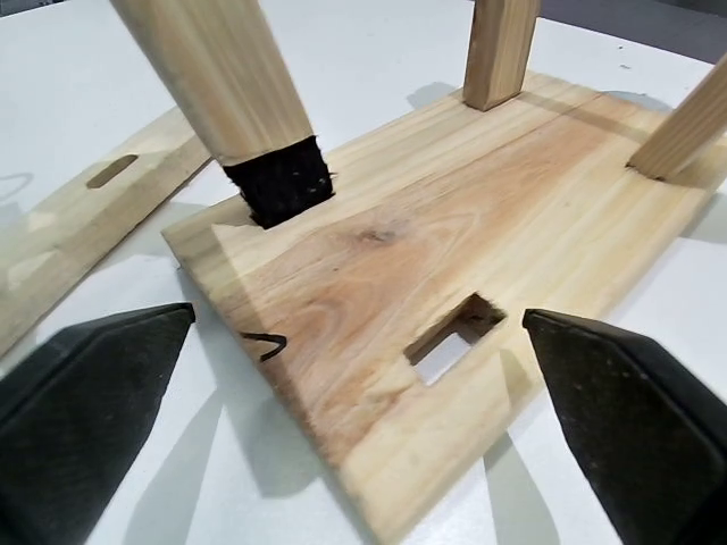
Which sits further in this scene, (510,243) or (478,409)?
(510,243)

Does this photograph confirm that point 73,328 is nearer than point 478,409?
Yes

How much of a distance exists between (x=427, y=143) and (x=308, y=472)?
172 mm

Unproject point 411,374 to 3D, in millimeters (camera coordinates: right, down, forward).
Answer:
(16, 26, 109)

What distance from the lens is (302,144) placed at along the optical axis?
13.9 centimetres

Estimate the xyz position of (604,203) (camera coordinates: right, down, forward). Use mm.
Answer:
(108, -39, 154)

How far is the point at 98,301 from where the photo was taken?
156 mm

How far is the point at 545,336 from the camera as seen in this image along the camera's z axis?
0.087m

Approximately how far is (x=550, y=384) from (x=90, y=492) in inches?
3.93

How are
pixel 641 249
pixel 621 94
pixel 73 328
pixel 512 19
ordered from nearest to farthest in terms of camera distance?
pixel 73 328, pixel 641 249, pixel 512 19, pixel 621 94

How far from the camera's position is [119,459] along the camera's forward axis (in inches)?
2.77

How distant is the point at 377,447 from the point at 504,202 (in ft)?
0.394

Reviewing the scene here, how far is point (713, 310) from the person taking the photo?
13.3 centimetres

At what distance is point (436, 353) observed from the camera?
0.406 feet

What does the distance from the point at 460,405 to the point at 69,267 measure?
177 millimetres

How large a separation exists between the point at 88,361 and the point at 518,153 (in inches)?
7.72

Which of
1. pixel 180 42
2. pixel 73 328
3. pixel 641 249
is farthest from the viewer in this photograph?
pixel 641 249

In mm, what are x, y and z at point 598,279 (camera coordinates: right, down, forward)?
(89, -4, 130)

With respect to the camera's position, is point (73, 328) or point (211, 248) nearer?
point (73, 328)

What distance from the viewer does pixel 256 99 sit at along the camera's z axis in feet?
0.396

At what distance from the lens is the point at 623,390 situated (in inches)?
2.48

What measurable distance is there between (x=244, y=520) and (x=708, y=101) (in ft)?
0.753

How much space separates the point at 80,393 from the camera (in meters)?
0.060
